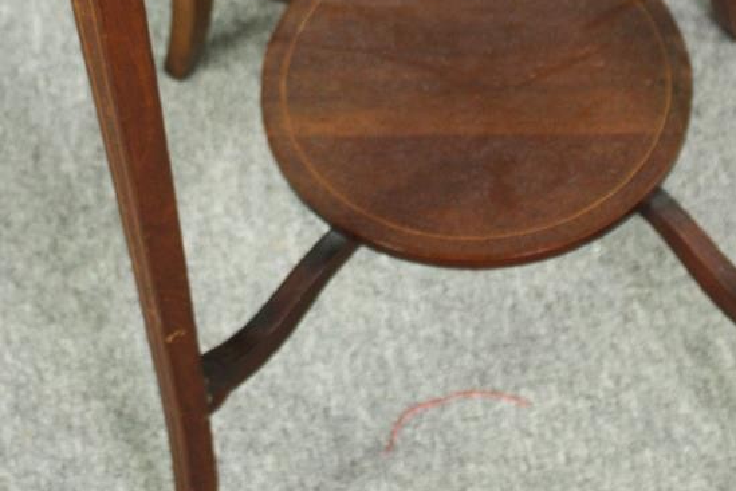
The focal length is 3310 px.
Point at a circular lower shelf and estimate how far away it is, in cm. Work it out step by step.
Pixel: (476, 90)
Opposite edges: (264, 98), (689, 82)
Span in the image = sqrt((689 - 264)**2 + (98 - 82)**2) = 425 px
Physical span ~ 24.5 cm
Depth = focal length * physical span / span in the image = 3310 * 24.5 / 425 = 190.8 cm
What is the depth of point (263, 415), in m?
1.91
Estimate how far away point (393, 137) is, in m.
1.88
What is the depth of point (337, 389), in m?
1.92
